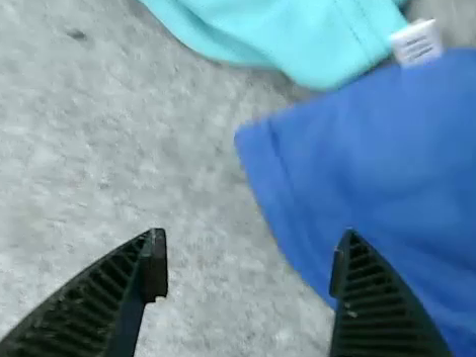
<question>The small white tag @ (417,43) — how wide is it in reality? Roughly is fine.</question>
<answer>I'd estimate 2 centimeters.</answer>
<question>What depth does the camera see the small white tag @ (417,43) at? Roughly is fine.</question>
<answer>Its depth is about 18 centimeters.</answer>
